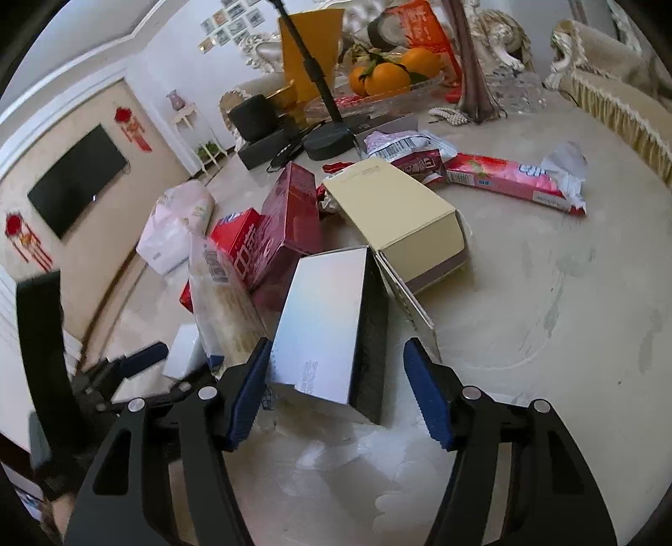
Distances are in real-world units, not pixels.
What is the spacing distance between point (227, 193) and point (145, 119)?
341.5cm

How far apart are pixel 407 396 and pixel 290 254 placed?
9.9 cm

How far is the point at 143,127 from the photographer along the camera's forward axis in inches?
83.44

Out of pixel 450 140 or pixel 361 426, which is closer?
pixel 361 426

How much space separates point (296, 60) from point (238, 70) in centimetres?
267.5

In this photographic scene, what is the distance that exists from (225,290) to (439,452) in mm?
129

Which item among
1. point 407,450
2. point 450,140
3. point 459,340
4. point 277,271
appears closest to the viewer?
point 407,450

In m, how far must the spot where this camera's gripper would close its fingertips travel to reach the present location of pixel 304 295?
0.03

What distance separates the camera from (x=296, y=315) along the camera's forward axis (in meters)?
0.12

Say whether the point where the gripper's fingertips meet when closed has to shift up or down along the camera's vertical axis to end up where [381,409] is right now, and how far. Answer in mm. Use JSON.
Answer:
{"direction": "down", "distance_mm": 27}

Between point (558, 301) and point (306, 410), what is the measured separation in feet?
0.49

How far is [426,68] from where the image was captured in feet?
0.99

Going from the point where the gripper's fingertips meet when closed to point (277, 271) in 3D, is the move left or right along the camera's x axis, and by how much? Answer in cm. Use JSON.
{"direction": "left", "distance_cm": 3.9}

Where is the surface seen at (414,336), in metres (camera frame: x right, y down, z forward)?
(0.039, 0.031, 0.129)

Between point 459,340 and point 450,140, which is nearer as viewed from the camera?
point 459,340

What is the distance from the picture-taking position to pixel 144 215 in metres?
2.34

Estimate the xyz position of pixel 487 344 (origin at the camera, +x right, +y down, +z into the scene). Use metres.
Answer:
(0.073, 0.033, 0.109)

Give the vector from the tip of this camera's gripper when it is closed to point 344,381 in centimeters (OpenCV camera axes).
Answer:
(0.1, 0.1, -4.1)

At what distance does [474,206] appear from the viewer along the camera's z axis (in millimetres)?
168

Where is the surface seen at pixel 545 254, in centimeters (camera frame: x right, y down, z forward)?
(12.7, -1.4, 12.1)

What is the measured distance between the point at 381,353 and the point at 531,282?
9.5cm

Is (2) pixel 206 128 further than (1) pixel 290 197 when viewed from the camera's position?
Yes

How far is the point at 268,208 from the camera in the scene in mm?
195

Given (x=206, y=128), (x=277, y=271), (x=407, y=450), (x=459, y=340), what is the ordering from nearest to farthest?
1. (x=407, y=450)
2. (x=459, y=340)
3. (x=277, y=271)
4. (x=206, y=128)

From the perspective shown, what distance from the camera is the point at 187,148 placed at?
2.64 m

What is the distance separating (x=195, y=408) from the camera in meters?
0.06

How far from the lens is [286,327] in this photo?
11.4cm
